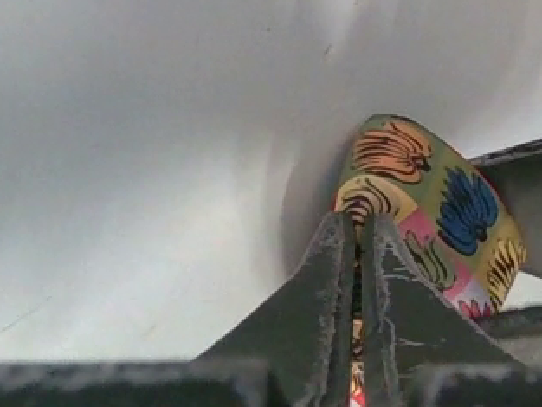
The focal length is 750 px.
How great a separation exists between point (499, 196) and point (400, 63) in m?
0.04

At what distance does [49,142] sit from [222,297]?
0.05 metres

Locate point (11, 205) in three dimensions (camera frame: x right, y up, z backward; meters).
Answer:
(-0.040, 0.000, -0.124)

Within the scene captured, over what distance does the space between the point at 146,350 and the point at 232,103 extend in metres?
0.05

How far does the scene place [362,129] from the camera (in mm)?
170

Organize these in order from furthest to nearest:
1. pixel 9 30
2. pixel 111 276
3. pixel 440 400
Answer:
pixel 111 276 → pixel 9 30 → pixel 440 400

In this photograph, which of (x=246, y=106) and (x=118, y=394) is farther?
(x=246, y=106)

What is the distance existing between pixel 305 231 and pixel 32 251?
0.213 ft

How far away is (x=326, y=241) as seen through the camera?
12.5 centimetres

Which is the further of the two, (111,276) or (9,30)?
(111,276)

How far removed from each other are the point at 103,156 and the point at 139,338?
38 millimetres

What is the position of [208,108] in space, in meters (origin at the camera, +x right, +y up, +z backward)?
(-0.011, 0.018, -0.144)

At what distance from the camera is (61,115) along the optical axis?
125 mm

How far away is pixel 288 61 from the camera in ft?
0.51

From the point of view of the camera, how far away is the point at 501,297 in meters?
0.17

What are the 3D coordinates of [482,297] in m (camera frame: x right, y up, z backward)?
(0.048, -0.021, -0.166)

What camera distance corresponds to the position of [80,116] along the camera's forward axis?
127mm

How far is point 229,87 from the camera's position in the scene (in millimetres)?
146

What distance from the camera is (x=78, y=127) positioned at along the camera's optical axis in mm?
127

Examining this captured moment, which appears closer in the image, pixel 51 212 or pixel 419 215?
pixel 51 212

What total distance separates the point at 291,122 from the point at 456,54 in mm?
62

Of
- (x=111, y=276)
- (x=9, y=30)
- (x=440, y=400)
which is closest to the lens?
(x=440, y=400)

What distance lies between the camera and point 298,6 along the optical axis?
5.99 inches
